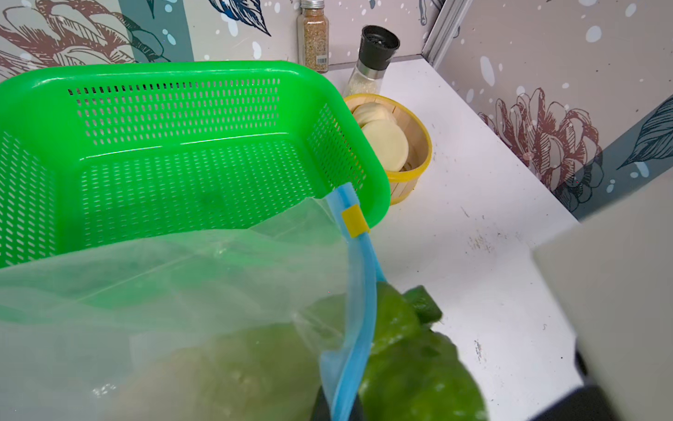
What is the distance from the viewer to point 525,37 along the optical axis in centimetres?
64.4

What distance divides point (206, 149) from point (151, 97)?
0.292 ft

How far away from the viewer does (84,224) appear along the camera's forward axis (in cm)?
34.4

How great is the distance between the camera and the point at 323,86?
0.442 metres

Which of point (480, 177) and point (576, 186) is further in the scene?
point (576, 186)

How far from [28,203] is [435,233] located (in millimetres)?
481

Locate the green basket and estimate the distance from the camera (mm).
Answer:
(130, 73), 358 mm

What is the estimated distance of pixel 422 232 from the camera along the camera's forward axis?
47.1 centimetres

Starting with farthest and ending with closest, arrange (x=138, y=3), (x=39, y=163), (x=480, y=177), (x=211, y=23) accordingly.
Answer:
(x=480, y=177) > (x=211, y=23) > (x=138, y=3) > (x=39, y=163)

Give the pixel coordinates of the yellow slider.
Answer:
[355, 221]

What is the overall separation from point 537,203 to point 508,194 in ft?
0.198

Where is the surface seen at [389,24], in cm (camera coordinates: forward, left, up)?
(72.0, -12.0, 39.4)

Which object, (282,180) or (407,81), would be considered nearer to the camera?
(282,180)

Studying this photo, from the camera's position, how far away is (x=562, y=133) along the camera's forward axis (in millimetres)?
638

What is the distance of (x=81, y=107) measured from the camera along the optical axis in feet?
1.163

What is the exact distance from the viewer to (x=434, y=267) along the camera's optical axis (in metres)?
0.442

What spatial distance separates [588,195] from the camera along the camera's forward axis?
0.630m

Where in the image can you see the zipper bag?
(177, 285)

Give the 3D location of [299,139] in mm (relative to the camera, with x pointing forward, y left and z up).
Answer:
(494, 58, 105)

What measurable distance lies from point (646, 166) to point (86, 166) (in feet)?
2.826
